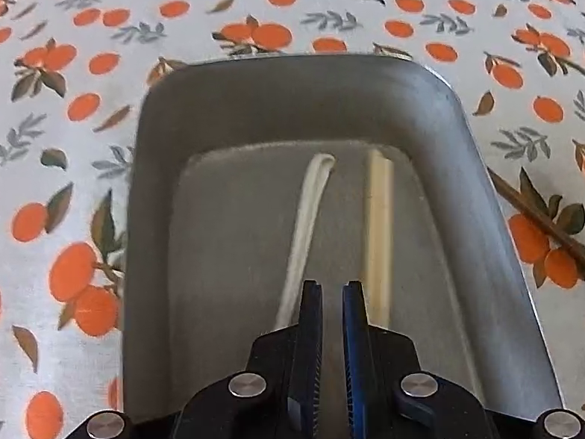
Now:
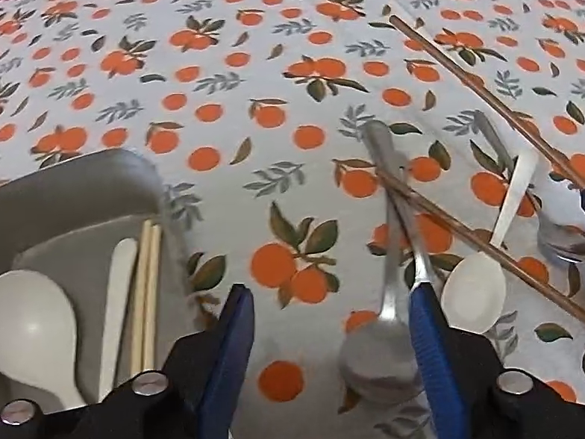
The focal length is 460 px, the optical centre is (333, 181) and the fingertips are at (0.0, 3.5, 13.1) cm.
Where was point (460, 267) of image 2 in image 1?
out of view
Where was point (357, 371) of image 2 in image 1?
out of view
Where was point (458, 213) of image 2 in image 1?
out of view
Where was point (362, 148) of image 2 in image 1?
out of view
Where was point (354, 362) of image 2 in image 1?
out of view
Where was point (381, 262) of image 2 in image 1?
out of view
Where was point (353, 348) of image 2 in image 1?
out of view
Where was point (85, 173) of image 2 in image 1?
[339, 76]
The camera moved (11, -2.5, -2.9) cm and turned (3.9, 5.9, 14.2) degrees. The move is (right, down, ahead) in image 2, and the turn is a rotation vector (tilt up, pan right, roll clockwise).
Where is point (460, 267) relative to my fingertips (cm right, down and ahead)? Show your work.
Same point in image 1: out of view, so can't triangulate
Estimated depth ≈ 23.5 cm
Right of the camera ≈ 6.8 cm
Down from the camera ≈ 4.6 cm
From the fingertips = (right, down, depth) - fingertips = (6.8, 4.6, 23.5) - (0.0, 3.5, 13.1) = (6.8, 1.1, 10.4) cm
Between the fingers? no
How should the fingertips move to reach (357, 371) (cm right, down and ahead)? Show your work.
Same point in image 1: out of view, so can't triangulate
Estimated depth ≈ 19.6 cm
Right of the camera ≈ 1.1 cm
Down from the camera ≈ 8.6 cm
From the fingertips = (right, down, depth) - fingertips = (1.1, 8.6, 19.6) - (0.0, 3.5, 13.1) = (1.1, 5.1, 6.5) cm
Between the fingers? no
